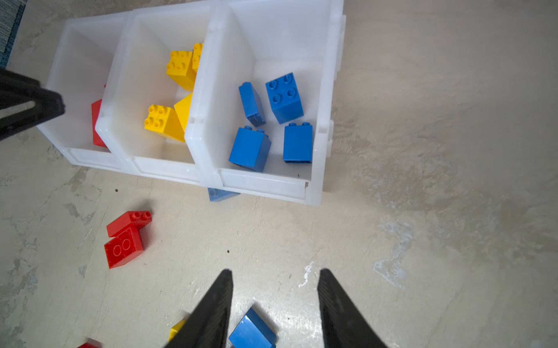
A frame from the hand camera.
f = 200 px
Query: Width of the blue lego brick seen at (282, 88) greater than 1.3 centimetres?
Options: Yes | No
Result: Yes
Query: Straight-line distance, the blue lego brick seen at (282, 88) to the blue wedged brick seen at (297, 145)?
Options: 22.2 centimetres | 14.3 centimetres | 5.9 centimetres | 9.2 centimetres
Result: 5.9 centimetres
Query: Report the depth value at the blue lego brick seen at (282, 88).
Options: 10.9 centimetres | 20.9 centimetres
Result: 20.9 centimetres
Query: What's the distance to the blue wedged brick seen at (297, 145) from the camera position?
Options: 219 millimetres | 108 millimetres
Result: 219 millimetres
